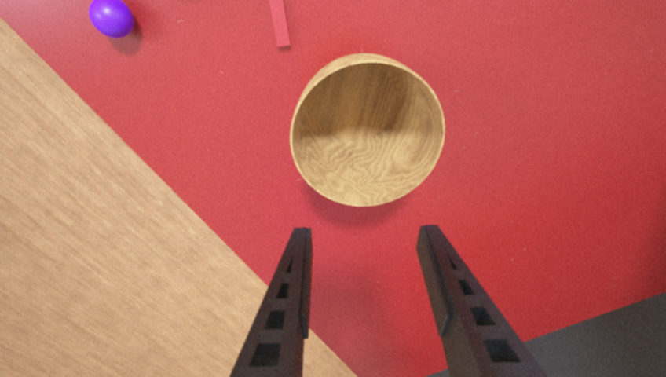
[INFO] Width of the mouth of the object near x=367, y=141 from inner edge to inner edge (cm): 8.8
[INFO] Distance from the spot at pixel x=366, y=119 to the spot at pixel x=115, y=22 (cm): 18.5
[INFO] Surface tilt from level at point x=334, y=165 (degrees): 81
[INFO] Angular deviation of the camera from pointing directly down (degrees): 30
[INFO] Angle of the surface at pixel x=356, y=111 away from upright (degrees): 90
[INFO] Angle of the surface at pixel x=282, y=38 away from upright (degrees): 90
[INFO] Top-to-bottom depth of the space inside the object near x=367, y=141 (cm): 8.0
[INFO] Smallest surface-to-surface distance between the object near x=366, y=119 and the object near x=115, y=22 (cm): 12.5
